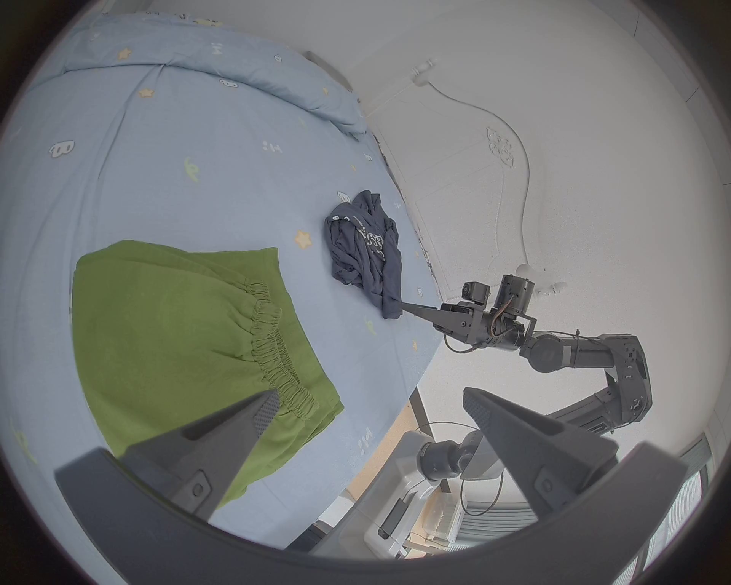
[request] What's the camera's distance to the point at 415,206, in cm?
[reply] roughly 95.2cm
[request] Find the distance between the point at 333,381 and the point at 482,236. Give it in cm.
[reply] roughly 87.9cm
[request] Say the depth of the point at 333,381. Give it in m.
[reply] roughly 0.308m
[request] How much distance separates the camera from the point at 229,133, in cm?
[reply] roughly 25.9cm
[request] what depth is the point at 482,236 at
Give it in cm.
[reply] roughly 81.4cm
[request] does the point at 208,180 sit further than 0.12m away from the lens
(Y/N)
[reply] Y
